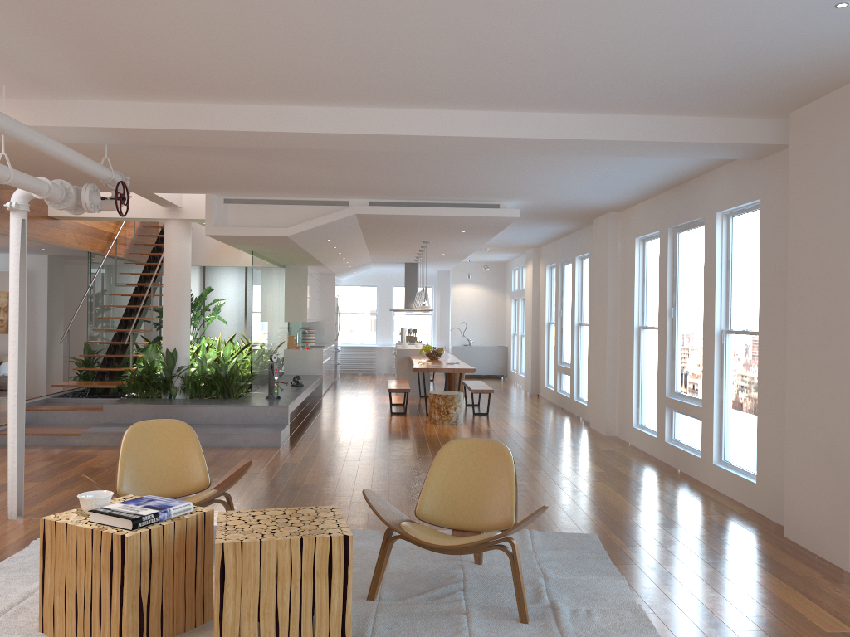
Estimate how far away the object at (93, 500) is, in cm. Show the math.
Opposite edges: (80, 504), (113, 492)
Actual size ≈ 16.0 cm
Size in the image = √((113 - 80)² + (504 - 492)²) = 35 px
Focal length ≈ 740 px
Depth = focal length · actual size / size in the image = 740 · 16.0 / 35 = 338.3 cm
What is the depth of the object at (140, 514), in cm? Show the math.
Opposite edges: (98, 523), (185, 501)
Actual size ≈ 39.8 cm
Size in the image = √((185 - 98)² + (523 - 501)²) = 90 px
Depth = focal length · actual size / size in the image = 740 · 39.8 / 90 = 327.2 cm
